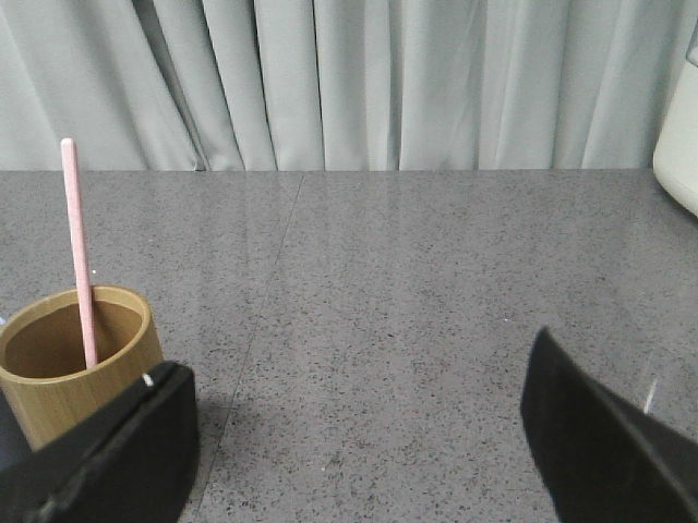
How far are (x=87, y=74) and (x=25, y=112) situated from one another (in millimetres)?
120

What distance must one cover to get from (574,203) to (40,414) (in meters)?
0.615

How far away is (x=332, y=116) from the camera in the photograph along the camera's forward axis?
74.3 centimetres

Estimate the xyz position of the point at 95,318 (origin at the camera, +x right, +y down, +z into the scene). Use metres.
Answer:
(-0.153, 0.043, 0.331)

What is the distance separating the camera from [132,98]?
2.469ft

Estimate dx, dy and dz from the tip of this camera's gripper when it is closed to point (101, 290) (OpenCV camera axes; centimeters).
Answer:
(-15.1, -0.7, 21.1)

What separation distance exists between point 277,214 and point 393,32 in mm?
277

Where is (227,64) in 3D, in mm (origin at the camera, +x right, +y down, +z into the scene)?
(-156, -243, 713)

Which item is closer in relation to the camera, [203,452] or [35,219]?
[203,452]

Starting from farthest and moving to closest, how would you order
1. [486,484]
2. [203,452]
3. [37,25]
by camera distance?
[37,25]
[203,452]
[486,484]

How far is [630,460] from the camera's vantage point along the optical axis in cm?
7.5

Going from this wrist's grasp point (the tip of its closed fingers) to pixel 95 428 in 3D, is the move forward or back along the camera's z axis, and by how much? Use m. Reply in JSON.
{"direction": "back", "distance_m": 0.031}

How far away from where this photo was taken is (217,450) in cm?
38.0

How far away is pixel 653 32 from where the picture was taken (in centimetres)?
65.5

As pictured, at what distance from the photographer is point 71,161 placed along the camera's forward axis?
0.307 metres

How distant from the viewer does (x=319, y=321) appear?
0.496 metres

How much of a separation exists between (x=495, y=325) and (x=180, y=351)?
27.9cm

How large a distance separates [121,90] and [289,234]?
1.109 feet

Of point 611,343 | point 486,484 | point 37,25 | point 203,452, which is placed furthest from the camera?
point 37,25

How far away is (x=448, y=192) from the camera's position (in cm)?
71.5

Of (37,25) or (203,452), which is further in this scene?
(37,25)

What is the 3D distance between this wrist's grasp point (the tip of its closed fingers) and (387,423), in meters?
0.296

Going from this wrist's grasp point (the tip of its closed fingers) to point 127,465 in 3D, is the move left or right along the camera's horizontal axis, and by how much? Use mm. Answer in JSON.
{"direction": "left", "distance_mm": 37}

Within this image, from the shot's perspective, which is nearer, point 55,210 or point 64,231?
point 64,231

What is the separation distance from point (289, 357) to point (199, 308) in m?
0.116

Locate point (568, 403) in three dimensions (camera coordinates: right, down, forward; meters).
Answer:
(0.038, 0.027, 0.093)

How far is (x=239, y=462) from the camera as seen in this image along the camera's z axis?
371 mm
